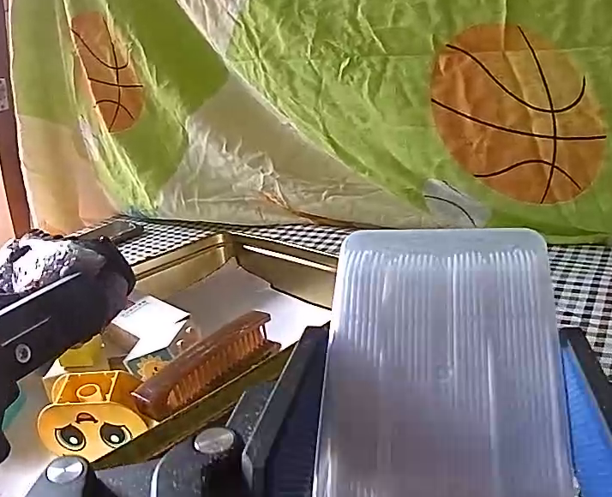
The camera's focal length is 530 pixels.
Question: Tell me the distance from the viewpoint to the spot at pixel (160,266).
Answer: 0.427 metres

Question: The spot at pixel (149,80) — depth?
Answer: 0.616 metres

Question: depth check: the spot at pixel (609,58) beyond the spot at pixel (549,179)? Write 1 for yes and 0 for no.
Answer: 0

Question: So how far away from us is the spot at pixel (241,444) in this picture?
Answer: 0.083 metres

Question: How far from the spot at pixel (241,444) is the spot at pixel (388,187)?
Answer: 0.460 metres

Question: Camera distance of the spot at pixel (388,187)?
Answer: 0.524 metres

Question: What is the distance between the camera and the spot at pixel (548,36)?
Answer: 0.374 metres

